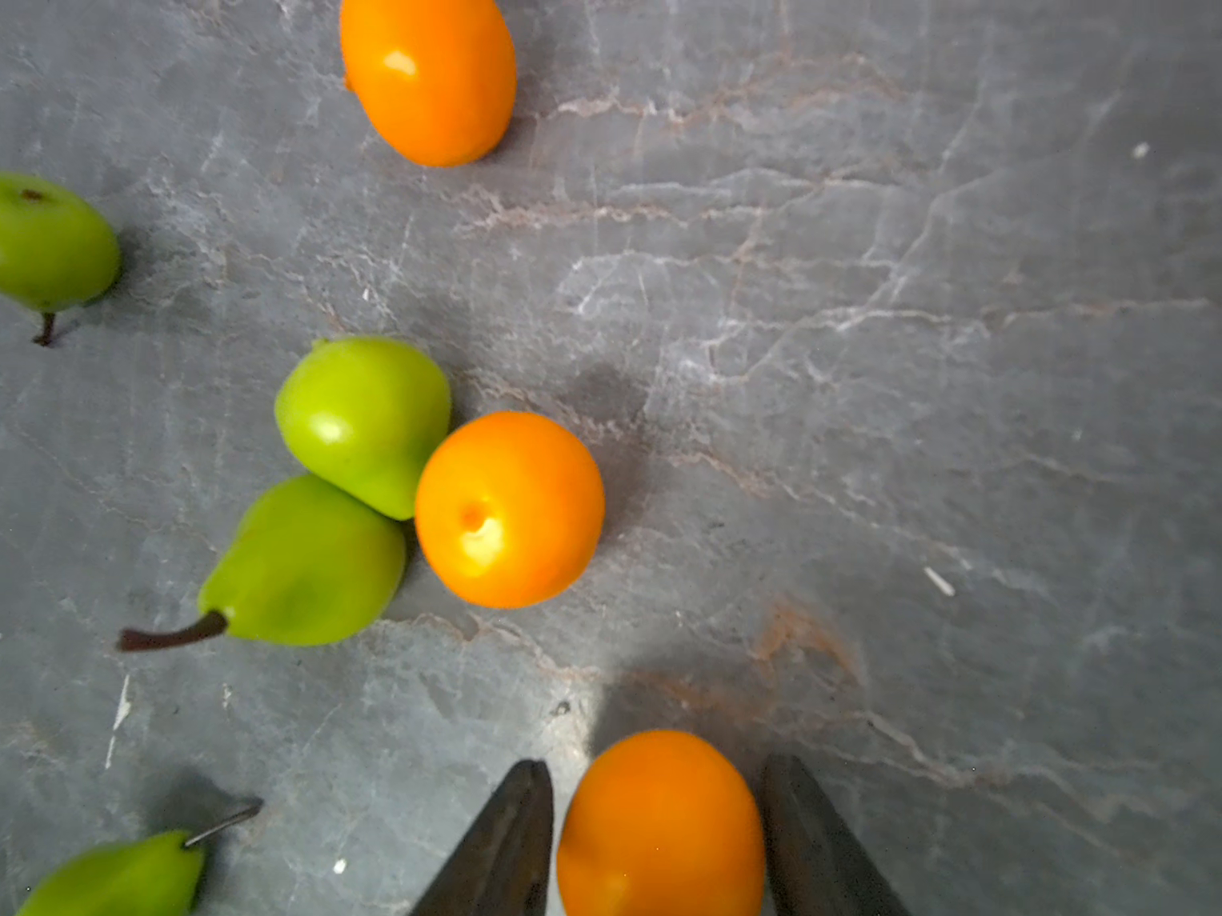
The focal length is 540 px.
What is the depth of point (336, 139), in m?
0.134
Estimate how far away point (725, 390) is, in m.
0.104
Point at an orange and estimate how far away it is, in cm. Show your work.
Pixel: (663, 825)
Edges: (559, 845), (763, 845)
Span in the image = 763 − 559 = 204 px
Real span ≈ 3.1 cm
Depth = focal length × real span ÷ span in the image = 540 × 3.1 ÷ 204 = 8.2 cm
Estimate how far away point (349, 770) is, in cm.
12.6
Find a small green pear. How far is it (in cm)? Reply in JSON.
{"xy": [300, 585], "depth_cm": 9.8}
